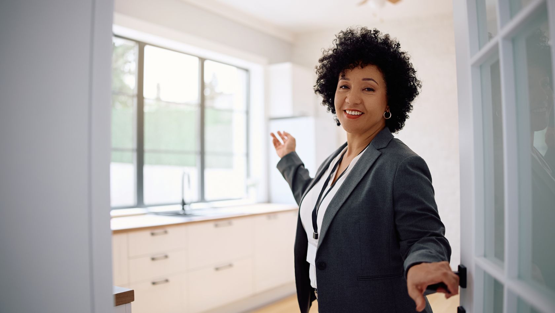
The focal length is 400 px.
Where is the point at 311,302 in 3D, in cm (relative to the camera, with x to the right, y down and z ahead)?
(13, 58, 161)

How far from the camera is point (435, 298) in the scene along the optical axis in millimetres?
4129

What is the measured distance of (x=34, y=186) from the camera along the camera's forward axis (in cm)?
71

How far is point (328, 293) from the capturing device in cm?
127

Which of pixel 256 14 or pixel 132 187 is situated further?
pixel 256 14

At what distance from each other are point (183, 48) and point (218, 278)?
2.36 m

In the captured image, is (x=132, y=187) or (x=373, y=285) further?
(x=132, y=187)

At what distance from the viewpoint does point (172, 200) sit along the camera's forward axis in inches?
167

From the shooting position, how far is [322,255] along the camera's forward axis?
127 centimetres

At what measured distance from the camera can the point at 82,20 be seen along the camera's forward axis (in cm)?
79

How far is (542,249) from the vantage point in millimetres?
660

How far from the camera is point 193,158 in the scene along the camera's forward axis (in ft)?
14.8

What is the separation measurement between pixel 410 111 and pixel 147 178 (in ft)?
9.97

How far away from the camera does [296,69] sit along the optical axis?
5027mm

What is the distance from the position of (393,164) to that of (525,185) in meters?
0.49

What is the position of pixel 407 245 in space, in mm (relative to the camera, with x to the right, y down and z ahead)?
(353, 241, 1097)

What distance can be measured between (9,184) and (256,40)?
4.59 meters

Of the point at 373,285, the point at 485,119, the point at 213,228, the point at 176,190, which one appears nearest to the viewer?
the point at 485,119

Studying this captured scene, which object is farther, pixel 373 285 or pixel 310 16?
pixel 310 16

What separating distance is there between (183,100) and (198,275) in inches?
78.3

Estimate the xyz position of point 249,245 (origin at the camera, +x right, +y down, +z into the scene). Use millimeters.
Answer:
(-263, 831, 3748)

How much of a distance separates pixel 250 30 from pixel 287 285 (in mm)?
3002

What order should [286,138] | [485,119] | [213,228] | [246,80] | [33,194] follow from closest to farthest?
[33,194]
[485,119]
[286,138]
[213,228]
[246,80]
